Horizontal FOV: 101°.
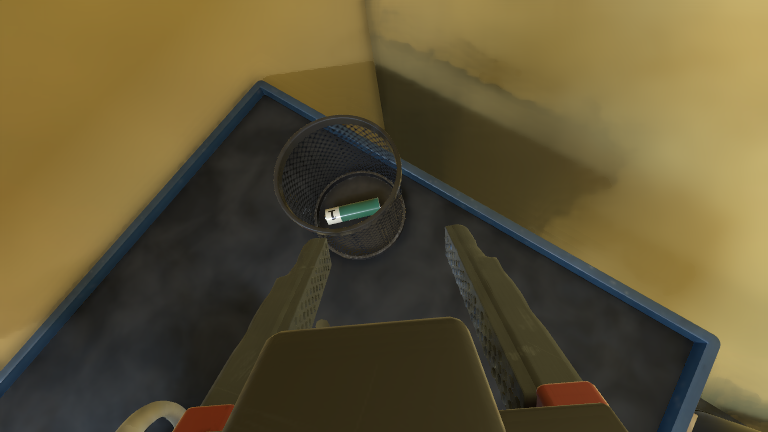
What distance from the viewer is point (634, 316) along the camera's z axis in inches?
9.79

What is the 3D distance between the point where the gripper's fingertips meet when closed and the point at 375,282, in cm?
11.5

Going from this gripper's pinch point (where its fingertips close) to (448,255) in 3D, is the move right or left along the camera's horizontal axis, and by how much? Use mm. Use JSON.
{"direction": "right", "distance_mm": 30}

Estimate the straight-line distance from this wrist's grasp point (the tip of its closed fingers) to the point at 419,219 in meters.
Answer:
0.124

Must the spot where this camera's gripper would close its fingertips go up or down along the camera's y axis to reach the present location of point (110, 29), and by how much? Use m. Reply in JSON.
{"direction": "up", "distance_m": 0.143}

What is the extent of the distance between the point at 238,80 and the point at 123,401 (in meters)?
0.306

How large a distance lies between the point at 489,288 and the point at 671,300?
74.1 centimetres

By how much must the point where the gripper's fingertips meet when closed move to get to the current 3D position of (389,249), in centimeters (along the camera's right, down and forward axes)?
(0.3, 1.4, 11.4)

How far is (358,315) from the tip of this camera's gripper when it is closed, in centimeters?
12.3

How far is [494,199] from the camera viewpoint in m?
0.696

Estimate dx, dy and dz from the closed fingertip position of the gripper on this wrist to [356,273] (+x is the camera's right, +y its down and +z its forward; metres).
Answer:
(-0.026, 0.034, 0.111)

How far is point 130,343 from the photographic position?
278 mm

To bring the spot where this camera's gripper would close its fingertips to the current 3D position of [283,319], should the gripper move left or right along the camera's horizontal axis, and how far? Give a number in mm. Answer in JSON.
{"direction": "left", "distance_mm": 35}

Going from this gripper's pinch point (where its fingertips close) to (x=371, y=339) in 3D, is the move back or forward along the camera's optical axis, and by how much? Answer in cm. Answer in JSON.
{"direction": "back", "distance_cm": 12.3}

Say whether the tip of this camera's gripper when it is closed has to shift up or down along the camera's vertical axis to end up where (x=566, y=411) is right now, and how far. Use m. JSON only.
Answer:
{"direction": "down", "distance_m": 0.018}

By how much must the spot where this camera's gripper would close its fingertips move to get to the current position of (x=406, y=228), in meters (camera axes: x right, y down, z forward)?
(0.019, -0.005, 0.118)

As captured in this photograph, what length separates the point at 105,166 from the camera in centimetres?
26.1

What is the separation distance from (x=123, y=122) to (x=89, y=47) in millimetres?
58

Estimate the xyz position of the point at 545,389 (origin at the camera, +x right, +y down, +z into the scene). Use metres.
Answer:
(0.035, 0.038, 0.069)

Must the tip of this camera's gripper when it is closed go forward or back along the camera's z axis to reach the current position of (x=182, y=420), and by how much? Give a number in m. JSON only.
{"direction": "back", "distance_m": 0.098}
